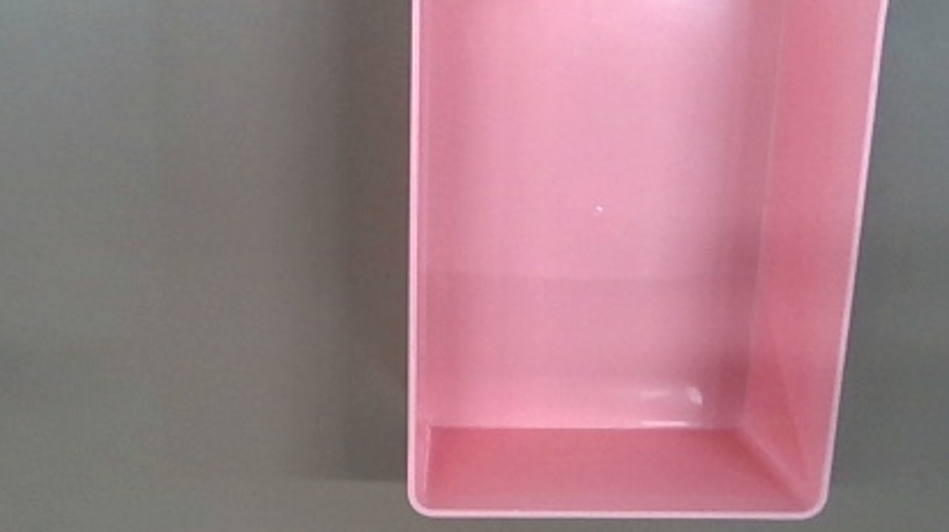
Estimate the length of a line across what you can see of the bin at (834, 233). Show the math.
True size ≈ 25.7 cm
Opposite edges: (411, 226), (860, 229)
Apparent size = sqrt((860 - 411)^2 + (229 - 226)^2) = 449 px
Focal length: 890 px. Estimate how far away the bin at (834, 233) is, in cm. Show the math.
Distance = focal length * true size / apparent size = 890 * 25.7 / 449 = 50.9 cm
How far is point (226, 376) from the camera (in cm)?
60.4
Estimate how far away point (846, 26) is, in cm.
47.8
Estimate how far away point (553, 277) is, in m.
0.581
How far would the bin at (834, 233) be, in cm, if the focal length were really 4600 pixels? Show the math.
Distance = focal length * true size / apparent size = 4600 * 25.7 / 449 = 263.3 cm
